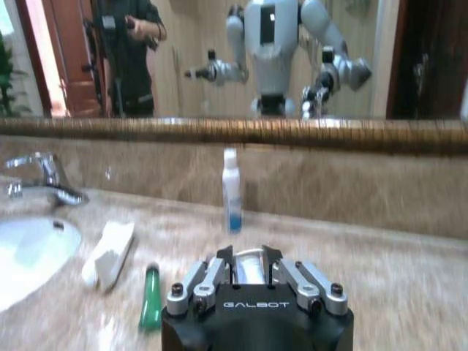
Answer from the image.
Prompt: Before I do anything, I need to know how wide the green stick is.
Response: 2.8 cm.

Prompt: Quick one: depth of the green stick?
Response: 38.2 cm.

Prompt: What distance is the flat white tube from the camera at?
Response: 42.4 cm.

